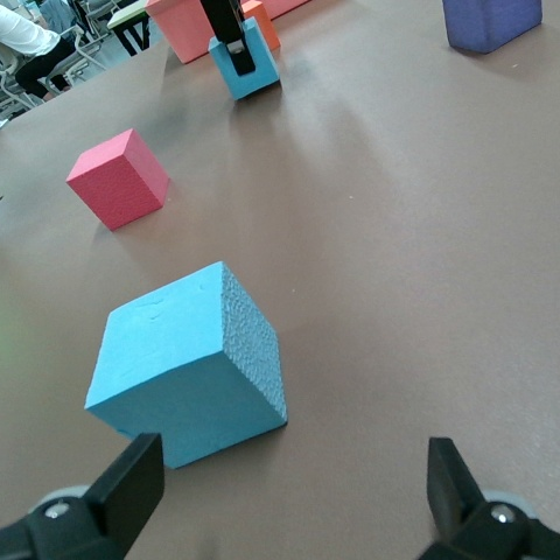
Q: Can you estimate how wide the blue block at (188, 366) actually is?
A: 9.2 cm
